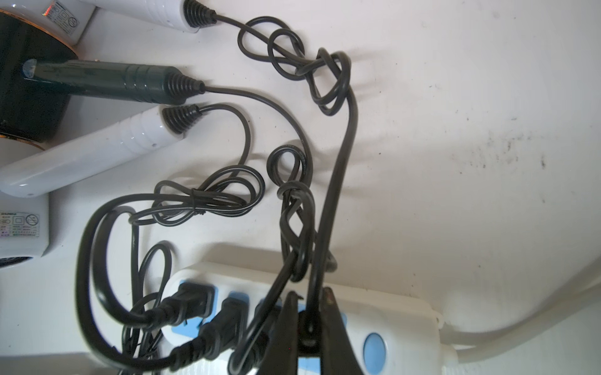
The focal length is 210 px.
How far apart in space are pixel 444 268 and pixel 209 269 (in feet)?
0.568

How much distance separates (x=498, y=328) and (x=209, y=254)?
217 mm

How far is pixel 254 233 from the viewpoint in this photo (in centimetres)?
18.1

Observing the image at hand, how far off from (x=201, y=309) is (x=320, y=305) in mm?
106

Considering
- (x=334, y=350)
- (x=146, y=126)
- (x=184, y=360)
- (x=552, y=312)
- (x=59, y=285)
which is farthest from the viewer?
(x=59, y=285)

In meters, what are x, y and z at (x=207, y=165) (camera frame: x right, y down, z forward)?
(-0.095, -0.016, 0.204)

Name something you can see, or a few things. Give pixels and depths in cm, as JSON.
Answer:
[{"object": "dark green dryer", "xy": [97, 82], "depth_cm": 21.2}]

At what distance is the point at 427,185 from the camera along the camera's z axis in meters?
0.160

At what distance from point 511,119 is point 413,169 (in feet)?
0.255

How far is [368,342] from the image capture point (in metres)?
0.127

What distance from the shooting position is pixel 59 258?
0.219m

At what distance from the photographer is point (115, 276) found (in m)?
0.202

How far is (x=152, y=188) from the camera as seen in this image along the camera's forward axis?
0.212 meters

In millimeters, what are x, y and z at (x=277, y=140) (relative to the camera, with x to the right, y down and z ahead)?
(-25, -37, 193)

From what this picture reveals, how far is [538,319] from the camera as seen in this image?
132mm

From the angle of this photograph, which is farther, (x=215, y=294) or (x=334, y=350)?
(x=215, y=294)

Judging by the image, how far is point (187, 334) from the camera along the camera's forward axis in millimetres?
153

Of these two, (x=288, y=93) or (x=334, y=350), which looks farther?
(x=288, y=93)
